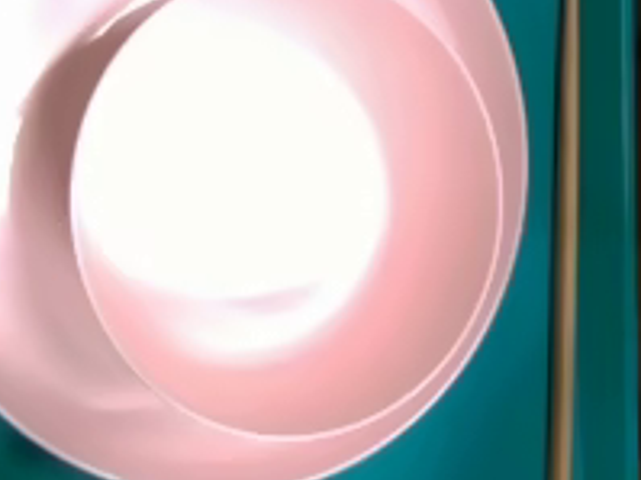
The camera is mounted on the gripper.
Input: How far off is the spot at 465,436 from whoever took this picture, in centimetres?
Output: 35.5 centimetres from the camera.
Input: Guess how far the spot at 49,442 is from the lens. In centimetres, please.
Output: 27.0 centimetres.
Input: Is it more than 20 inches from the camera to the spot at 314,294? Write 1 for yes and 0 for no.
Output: 0
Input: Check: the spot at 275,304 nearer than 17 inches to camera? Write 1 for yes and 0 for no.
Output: 1
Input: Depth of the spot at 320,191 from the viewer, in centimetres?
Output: That's 32.0 centimetres.
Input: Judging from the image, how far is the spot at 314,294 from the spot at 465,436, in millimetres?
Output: The distance is about 80 millimetres.
